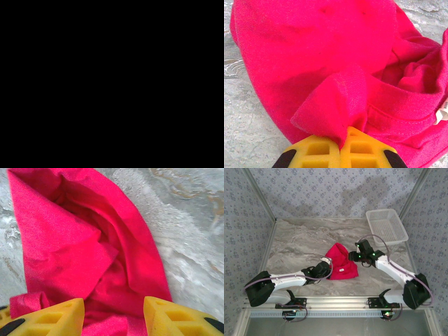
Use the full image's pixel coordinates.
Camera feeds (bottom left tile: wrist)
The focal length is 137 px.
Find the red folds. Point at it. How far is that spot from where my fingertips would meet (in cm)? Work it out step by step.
Where the fingertips would meet: at (113, 303), depth ≈ 9.3 cm
Red folds: at (80, 248), depth ≈ 17.8 cm
Forward = object depth - fingertip depth = 17.8 - 9.3 = 8.5 cm
Right of the fingertips ≈ -4.2 cm
Down from the fingertips ≈ -4.0 cm
Distance = sqrt(forward^2 + right^2 + down^2) = sqrt(8.5^2 + (-4.2)^2 + (-4.0)^2) = 10.3 cm
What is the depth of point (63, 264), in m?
0.19
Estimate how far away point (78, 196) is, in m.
0.19
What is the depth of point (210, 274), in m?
0.16
